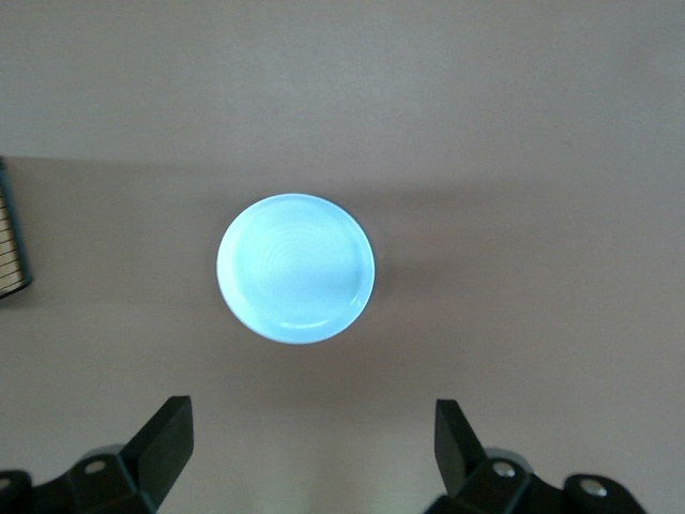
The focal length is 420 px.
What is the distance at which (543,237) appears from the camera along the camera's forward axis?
0.492 metres

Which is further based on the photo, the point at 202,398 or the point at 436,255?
the point at 202,398

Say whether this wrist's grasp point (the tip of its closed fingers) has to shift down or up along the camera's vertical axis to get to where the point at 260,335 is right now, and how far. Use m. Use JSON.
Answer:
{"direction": "down", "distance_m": 0.039}

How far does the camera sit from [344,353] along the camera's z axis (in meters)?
0.539

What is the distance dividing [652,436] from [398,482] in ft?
1.175

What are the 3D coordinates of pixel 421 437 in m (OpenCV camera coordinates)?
(0.105, 0.248, 0.573)

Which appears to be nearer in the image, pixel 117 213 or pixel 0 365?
pixel 117 213

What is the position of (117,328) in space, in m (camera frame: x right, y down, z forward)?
(-0.295, 0.090, 0.531)

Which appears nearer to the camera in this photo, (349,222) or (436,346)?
(349,222)

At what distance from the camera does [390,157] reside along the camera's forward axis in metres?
0.469

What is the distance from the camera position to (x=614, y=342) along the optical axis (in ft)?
1.738

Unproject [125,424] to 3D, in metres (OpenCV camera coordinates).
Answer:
(-0.306, 0.231, 0.572)

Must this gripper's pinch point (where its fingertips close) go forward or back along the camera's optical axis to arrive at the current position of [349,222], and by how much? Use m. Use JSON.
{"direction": "forward", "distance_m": 0.319}

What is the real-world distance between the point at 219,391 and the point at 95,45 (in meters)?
0.435

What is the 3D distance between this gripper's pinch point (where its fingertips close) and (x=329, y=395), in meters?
0.412

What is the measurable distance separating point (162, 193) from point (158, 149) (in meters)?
0.050

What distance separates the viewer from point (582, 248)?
496mm

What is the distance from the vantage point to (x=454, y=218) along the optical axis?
0.487 meters

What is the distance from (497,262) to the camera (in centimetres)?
50.2

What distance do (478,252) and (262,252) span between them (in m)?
0.260

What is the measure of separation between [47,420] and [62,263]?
9.33 inches

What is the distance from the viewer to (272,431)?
57.3 centimetres

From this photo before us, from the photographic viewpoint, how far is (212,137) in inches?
18.28

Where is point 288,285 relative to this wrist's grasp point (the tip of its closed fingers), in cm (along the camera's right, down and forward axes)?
(-5.9, -2.7, 34.7)

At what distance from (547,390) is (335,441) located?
0.971 feet
